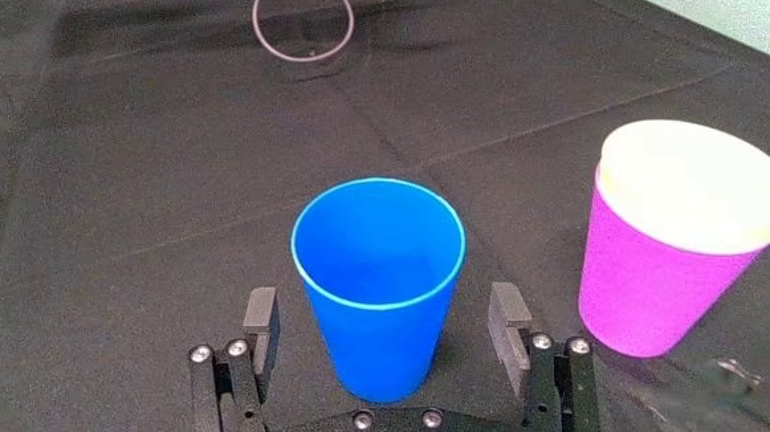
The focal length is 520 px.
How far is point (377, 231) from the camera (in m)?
0.229
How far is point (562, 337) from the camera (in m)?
0.243
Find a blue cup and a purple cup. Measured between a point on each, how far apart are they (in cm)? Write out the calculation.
Blue cup: pixel (379, 284), depth ~ 24.6 cm
Purple cup: pixel (658, 268), depth ~ 19.0 cm
Offset across the image ~ 10.1 cm
Depth offset = 24.6 - 19.0 = 5.6 cm
Total distance = sqrt(offset across the image**2 + depth offset**2) = sqrt(10.1**2 + 5.6**2) = 11.5 cm
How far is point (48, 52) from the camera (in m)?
0.512
